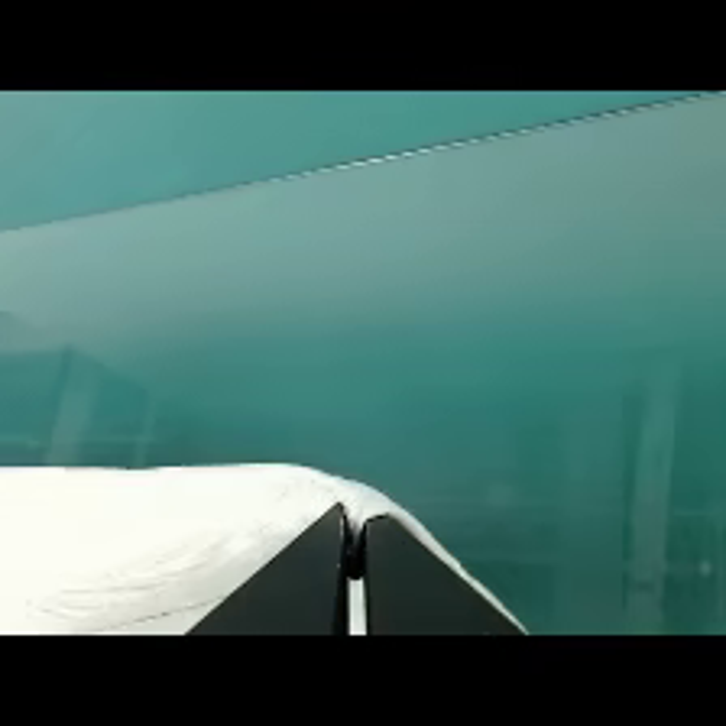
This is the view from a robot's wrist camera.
Input: Where along the depth axis is the point at 572,354, counting from the camera?
[1] 378 mm
[2] 1742 mm
[3] 3743 mm
[4] 811 mm
Output: [1]
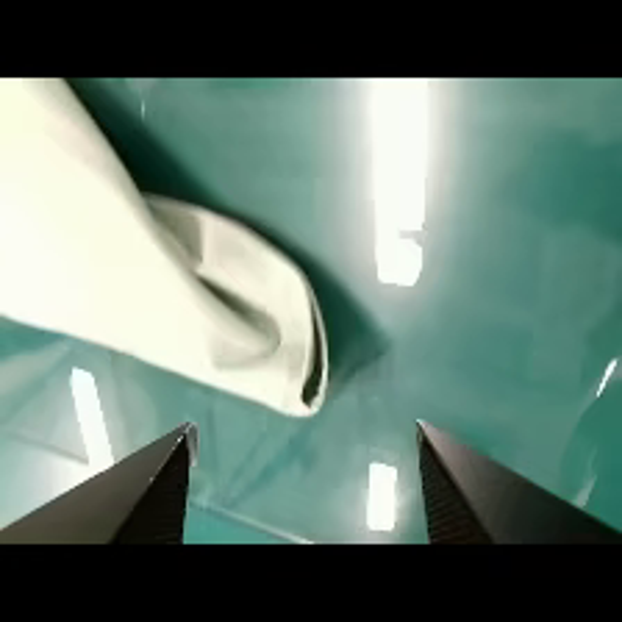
Input: Where along the depth axis is the point at 548,412, counting from the camera?
[1] 271 mm
[2] 156 mm
Output: [1]
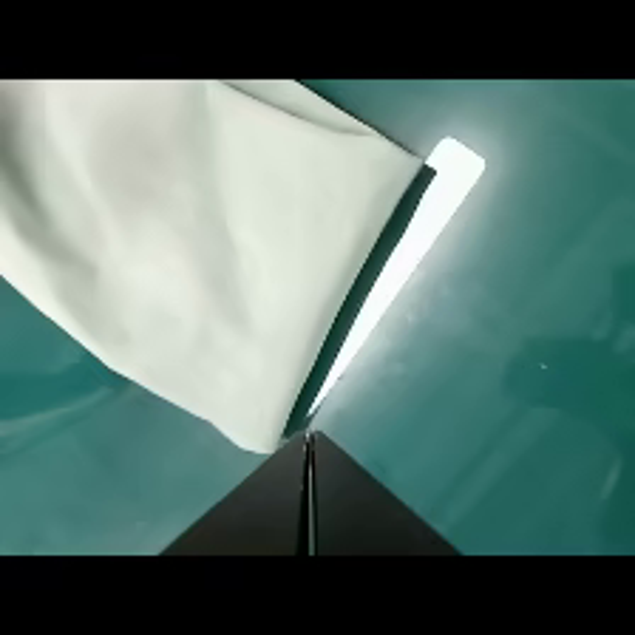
Input: Where along the depth axis is the point at 333,375, counting from the camera?
[1] 220 mm
[2] 371 mm
Output: [2]
